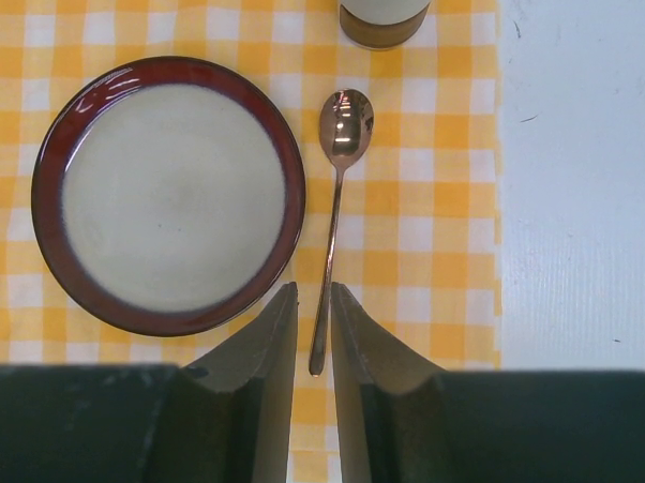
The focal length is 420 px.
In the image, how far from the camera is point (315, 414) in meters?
0.30

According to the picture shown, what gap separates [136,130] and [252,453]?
30.7cm

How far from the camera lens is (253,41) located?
0.32m

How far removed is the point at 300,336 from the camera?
309 mm

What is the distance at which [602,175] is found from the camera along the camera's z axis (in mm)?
306

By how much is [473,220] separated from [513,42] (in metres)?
0.14

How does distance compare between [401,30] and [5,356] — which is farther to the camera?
[5,356]

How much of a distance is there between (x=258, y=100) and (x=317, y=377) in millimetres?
206

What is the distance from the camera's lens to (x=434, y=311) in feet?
1.00

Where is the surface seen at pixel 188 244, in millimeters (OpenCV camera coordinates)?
(-100, 2, 308)

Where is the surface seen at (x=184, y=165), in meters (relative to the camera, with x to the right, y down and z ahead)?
(-0.103, -0.057, 0.311)

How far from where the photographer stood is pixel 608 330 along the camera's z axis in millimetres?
302

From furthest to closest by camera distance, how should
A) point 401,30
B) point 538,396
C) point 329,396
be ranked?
point 329,396, point 401,30, point 538,396

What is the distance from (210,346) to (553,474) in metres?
0.30

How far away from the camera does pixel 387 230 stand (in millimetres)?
309

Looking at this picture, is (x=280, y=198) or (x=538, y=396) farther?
(x=280, y=198)

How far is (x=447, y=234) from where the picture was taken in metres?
0.31

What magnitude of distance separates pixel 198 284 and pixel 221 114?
12.7 cm

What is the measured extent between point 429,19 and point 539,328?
241 millimetres

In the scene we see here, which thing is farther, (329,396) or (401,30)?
(329,396)

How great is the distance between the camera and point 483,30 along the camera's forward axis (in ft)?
1.02

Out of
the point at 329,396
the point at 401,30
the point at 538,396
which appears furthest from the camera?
the point at 329,396

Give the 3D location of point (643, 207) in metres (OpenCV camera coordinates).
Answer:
(0.233, -0.025, 0.304)
